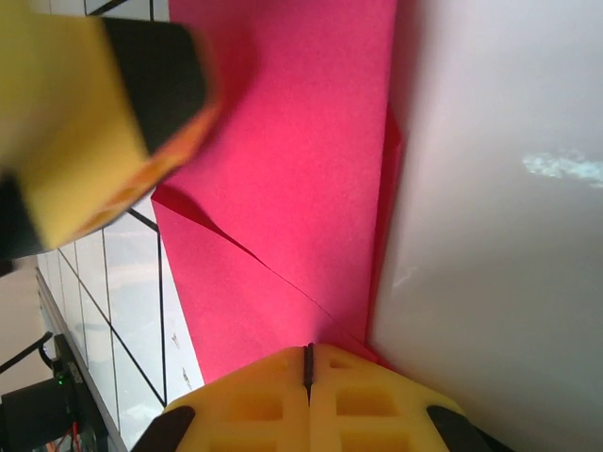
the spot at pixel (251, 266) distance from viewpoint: 113 mm
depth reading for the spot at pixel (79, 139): 79 mm
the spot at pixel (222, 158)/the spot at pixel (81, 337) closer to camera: the spot at pixel (222, 158)
